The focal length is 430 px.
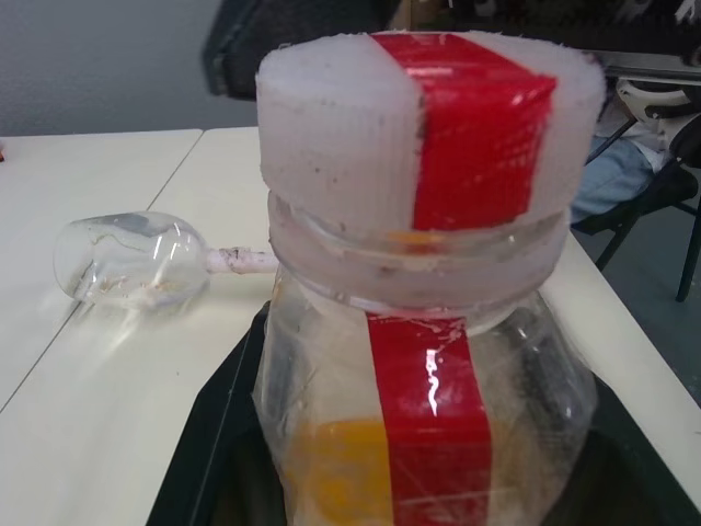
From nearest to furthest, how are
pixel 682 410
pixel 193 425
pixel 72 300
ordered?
pixel 193 425
pixel 682 410
pixel 72 300

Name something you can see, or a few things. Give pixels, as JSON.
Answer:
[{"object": "wine glass", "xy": [137, 262]}]

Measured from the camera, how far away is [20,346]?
278 millimetres

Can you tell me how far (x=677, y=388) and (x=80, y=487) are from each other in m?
0.314

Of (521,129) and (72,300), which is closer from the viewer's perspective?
(521,129)

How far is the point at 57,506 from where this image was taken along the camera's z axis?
198 mm

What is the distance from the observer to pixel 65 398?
0.804 ft

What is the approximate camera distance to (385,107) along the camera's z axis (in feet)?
0.211

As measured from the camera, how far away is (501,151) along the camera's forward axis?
0.221 feet

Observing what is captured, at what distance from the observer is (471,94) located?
6.5cm

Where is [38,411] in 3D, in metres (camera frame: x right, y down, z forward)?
(-0.177, 0.080, 0.239)

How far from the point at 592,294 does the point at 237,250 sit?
0.792ft

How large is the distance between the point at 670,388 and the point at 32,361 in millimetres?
379

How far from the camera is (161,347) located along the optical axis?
271mm

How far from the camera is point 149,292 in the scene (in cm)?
27.7

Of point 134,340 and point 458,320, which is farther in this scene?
point 134,340

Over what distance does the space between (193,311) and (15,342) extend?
0.117 m

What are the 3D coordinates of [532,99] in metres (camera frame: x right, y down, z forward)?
(0.028, -0.026, 0.066)
